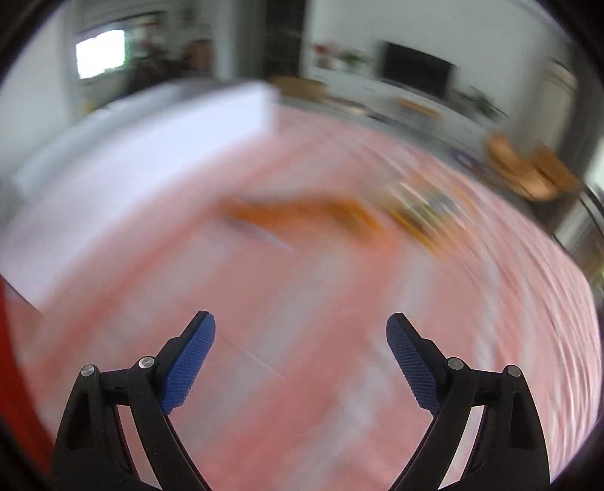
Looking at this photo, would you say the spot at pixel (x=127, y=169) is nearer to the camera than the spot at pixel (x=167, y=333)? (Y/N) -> N.
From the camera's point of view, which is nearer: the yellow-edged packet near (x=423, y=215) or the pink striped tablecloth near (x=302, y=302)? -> pink striped tablecloth
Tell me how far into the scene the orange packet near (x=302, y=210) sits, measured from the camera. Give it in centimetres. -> 24.0
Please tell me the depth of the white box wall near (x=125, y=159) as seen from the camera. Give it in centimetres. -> 20.7
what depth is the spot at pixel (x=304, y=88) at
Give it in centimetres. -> 226.0
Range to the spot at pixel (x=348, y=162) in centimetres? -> 31.9
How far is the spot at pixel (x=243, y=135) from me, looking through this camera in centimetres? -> 35.6
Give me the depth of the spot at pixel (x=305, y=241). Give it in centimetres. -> 21.2
